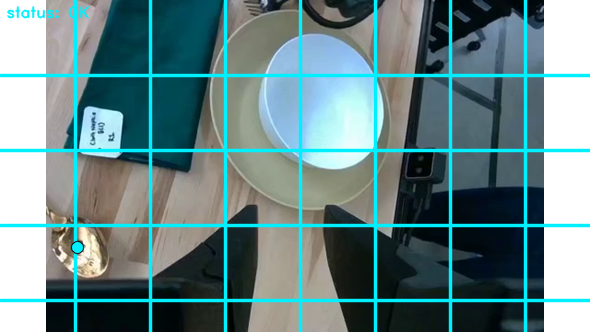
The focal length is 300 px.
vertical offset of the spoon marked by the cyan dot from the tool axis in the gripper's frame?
down 4.3 inches

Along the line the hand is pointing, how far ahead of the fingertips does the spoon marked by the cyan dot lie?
5.4 inches

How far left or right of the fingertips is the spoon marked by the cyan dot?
left 7.5 inches

